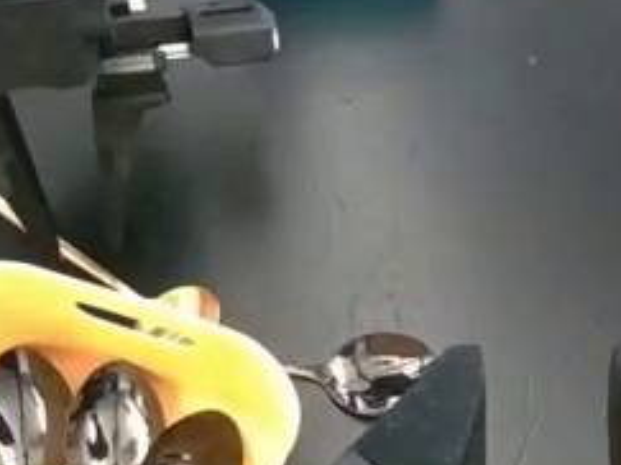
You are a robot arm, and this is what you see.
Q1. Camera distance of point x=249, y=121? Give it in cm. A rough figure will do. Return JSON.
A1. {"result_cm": 44}

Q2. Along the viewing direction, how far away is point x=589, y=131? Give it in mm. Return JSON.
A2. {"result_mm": 440}

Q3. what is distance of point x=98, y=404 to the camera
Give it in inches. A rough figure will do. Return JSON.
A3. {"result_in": 13}

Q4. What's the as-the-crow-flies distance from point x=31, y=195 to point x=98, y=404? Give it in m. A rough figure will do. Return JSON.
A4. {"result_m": 0.09}

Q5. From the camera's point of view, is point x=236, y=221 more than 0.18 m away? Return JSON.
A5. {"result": true}

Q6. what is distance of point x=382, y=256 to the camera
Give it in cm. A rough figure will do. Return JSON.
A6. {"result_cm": 41}

